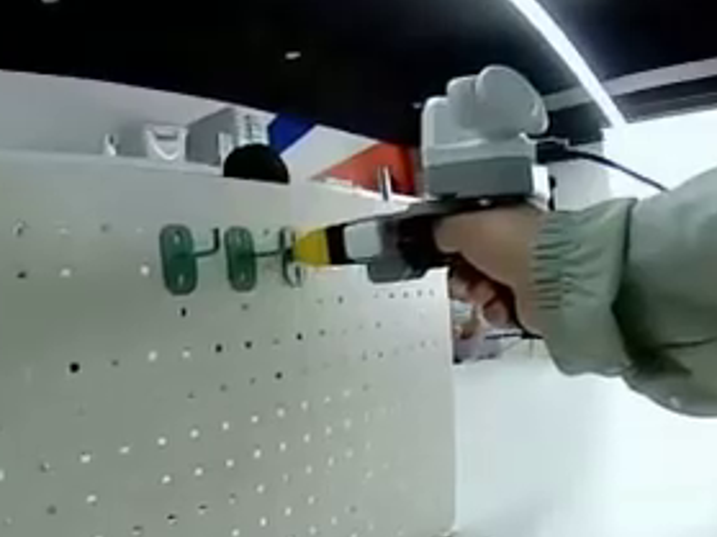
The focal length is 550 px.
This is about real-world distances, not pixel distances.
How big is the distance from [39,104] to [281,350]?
2.91 metres

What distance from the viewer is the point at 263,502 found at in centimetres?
35.6

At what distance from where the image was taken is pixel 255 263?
1.229 feet

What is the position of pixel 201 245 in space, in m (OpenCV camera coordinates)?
(-0.100, -0.016, 0.340)

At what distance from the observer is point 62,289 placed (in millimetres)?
260

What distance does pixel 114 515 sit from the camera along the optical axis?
26.5cm

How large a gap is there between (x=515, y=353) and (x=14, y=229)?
225.0 centimetres

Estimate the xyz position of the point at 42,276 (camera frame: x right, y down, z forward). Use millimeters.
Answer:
(-164, 1, 252)

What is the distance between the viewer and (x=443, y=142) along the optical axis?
0.31m

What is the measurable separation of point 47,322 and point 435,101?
25.5cm

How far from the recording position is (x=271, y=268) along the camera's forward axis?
38.7cm

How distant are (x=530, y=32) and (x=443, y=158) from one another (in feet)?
13.14

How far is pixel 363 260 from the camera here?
0.34 m

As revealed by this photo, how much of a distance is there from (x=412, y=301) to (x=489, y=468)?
0.42 m

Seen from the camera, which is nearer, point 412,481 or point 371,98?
point 412,481

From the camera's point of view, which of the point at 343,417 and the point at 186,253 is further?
the point at 343,417

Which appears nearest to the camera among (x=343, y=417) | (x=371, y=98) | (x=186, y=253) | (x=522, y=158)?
(x=522, y=158)

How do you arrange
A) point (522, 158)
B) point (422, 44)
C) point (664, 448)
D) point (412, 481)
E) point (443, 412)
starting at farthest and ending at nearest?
point (422, 44) > point (664, 448) > point (443, 412) > point (412, 481) > point (522, 158)

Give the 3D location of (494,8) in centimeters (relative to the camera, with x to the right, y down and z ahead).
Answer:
(100.9, -174.4, 333.9)

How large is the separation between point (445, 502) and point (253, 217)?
39.5 centimetres

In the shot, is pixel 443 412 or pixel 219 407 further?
pixel 443 412

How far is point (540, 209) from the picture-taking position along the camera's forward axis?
0.30 m

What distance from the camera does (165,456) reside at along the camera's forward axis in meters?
0.30
